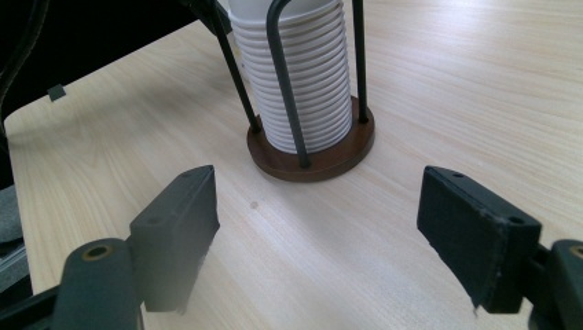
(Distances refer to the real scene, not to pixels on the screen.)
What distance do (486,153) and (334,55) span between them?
0.129m

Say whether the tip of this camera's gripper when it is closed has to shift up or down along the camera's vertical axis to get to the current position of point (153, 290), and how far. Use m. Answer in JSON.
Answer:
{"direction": "down", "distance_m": 0.023}

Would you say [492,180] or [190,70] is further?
[190,70]

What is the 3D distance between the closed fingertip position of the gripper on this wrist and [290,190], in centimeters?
11.2

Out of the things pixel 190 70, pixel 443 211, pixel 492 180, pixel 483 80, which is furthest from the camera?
pixel 190 70

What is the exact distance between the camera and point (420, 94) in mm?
269

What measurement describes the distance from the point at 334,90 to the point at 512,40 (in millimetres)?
228

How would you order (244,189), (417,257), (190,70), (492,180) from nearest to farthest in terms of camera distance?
(417,257) → (492,180) → (244,189) → (190,70)

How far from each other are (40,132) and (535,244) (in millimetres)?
468

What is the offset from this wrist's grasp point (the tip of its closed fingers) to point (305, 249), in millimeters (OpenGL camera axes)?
(1, -47, -76)

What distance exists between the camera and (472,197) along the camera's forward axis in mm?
76

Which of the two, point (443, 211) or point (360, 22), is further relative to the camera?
point (360, 22)

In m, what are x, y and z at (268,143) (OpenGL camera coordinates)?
(-0.018, 0.017, -0.245)

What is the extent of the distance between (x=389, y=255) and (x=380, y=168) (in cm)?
6.8

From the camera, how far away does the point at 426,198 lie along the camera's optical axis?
0.307ft

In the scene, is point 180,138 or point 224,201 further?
point 180,138

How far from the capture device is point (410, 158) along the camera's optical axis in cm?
22.1

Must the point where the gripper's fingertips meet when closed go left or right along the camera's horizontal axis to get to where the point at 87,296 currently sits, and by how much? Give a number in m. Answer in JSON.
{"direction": "left", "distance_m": 0.044}

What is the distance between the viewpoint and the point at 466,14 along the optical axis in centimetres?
35.1

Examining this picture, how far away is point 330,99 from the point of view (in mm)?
202

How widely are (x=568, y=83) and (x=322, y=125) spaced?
20.9cm

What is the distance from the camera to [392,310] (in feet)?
0.508

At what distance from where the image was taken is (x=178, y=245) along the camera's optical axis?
7.0 centimetres

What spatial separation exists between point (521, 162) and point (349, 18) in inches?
11.62

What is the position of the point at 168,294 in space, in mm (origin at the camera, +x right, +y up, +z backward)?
(-29, -31, -71)

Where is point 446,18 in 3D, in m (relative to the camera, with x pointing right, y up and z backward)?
(0.185, 0.174, -0.354)

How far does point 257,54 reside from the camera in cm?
17.8
